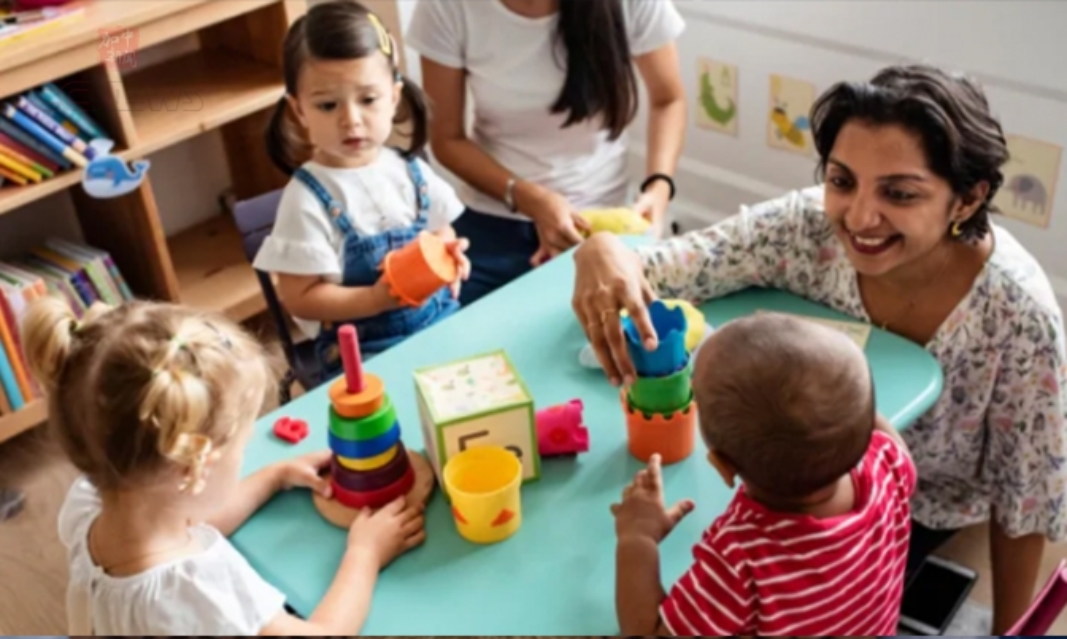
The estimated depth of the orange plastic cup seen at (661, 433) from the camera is 1.86 m.
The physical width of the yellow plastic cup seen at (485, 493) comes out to 0.08 m.
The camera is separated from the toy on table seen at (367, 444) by 1.82 m.
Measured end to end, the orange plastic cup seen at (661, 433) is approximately 0.08 m.
